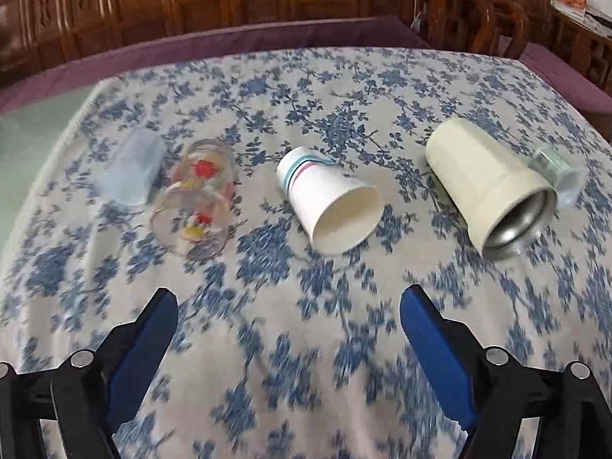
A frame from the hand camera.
**Question:** After releasing the cream tumbler, which way in the camera image should the wrist move to get to the paper cup near <327, 200>, left or right?
**Answer:** left

**Question:** Does nudging the cream tumbler on its right side, as the camera sees it, move it farther or closer, relative to the pale blue cup near <132, 168>?
**Answer:** closer

**Question:** After a 180-degree roll of the camera about its lens axis, is the pale blue cup near <132, 168> pictured to the right or left of the paper cup near <327, 200>?
**Answer:** right

